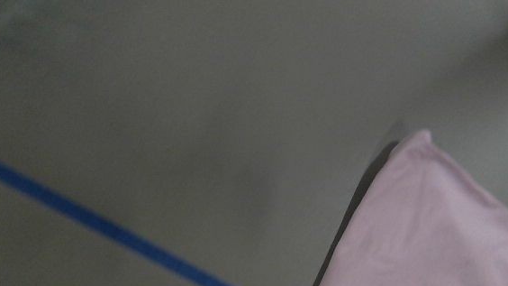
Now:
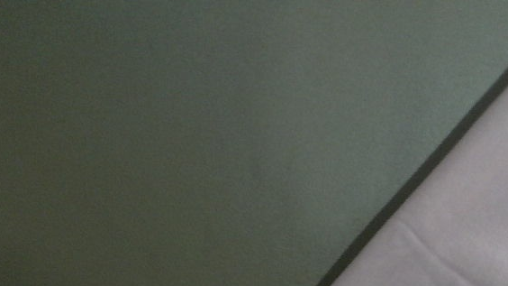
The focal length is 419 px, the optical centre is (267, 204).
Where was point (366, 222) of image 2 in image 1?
out of view
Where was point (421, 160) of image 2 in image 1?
out of view
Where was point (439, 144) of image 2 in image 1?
out of view
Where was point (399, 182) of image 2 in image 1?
out of view
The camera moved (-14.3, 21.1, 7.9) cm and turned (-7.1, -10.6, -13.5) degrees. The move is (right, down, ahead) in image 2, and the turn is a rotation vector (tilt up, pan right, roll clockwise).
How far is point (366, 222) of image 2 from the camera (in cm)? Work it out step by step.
Same point in image 1: out of view, so can't triangulate
Estimated depth: about 16.8 cm
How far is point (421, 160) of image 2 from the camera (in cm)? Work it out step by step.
Same point in image 1: out of view, so can't triangulate
Estimated depth: about 17.2 cm
